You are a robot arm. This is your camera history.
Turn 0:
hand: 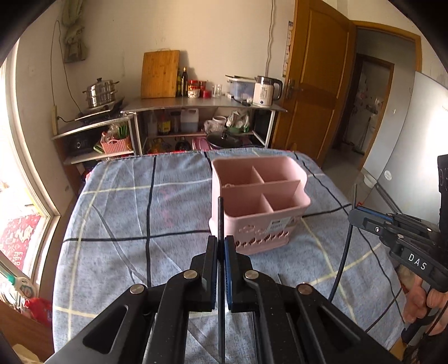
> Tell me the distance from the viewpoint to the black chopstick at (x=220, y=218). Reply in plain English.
That's 13.3 centimetres.
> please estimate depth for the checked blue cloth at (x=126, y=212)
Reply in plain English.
About 33.5 centimetres.
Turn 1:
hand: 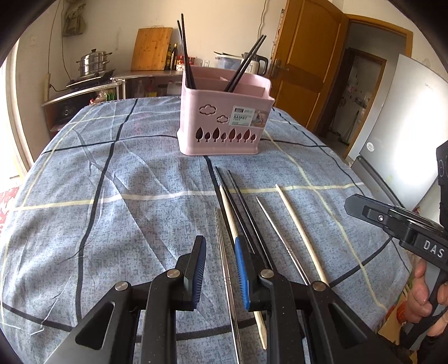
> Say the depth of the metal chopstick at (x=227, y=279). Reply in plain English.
It's about 14.8 centimetres away.
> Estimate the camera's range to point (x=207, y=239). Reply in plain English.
It's 17.4 centimetres away.
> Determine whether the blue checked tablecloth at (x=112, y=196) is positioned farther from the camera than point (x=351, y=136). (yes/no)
no
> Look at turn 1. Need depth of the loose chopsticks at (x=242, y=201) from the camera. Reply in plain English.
Its depth is about 21.7 centimetres.
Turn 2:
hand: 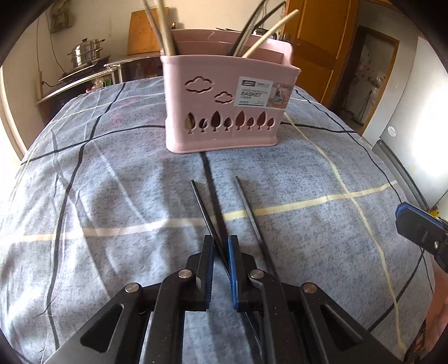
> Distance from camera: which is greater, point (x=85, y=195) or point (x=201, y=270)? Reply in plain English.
I'd go with point (x=85, y=195).
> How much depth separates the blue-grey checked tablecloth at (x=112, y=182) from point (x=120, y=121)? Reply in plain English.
7.0 centimetres.
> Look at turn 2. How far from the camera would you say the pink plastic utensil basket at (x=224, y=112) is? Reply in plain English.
Roughly 16.7 centimetres from the viewpoint.
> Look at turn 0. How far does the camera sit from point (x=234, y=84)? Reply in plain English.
Depth: 118.1 centimetres.
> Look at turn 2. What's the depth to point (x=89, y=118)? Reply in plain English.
It's roughly 22.8 centimetres from the lens.
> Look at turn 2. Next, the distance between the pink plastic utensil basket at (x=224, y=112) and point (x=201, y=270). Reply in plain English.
About 15.3 centimetres.
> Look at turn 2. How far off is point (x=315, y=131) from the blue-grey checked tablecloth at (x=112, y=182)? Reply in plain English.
They're about 31.8 centimetres apart.
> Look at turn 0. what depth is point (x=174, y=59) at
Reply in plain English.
It's roughly 104.5 centimetres from the lens.
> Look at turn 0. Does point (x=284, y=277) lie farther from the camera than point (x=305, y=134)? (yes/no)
no
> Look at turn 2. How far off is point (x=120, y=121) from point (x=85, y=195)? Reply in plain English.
14.6 centimetres
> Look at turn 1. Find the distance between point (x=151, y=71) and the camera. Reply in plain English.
It's about 103.5 centimetres away.
